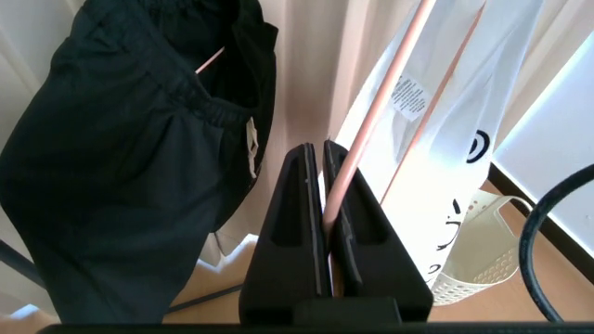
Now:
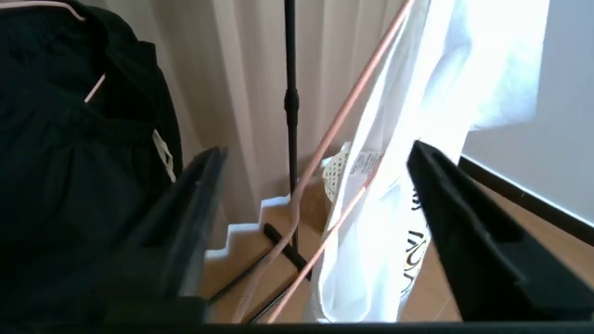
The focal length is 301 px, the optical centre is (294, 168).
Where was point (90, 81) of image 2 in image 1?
[209, 52]
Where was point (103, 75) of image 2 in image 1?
[221, 49]
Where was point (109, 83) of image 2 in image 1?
[224, 59]
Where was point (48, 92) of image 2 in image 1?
[168, 56]
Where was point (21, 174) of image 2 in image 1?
[120, 130]
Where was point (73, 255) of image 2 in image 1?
[140, 219]
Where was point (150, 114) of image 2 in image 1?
[252, 100]
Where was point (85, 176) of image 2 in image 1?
[174, 146]
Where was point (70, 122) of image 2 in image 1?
[177, 90]
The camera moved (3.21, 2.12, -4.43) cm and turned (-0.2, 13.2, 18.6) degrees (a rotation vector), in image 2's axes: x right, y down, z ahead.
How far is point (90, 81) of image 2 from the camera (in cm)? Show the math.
In image 1: (209, 52)
Lens distortion: small
With the camera's turn undone = (209, 52) rotated by (0.2, -13.2, -18.6) degrees = (90, 86)
Parallax in y = 86 - 81 = 5 px, too small to triangulate
Depth ≈ 42.8 cm
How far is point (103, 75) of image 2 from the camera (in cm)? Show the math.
In image 1: (221, 49)
Lens distortion: small
With the camera's turn undone = (221, 49) rotated by (0.2, -13.2, -18.6) degrees = (103, 80)
Parallax in y = 80 - 75 = 5 px, too small to triangulate
Depth ≈ 44.4 cm
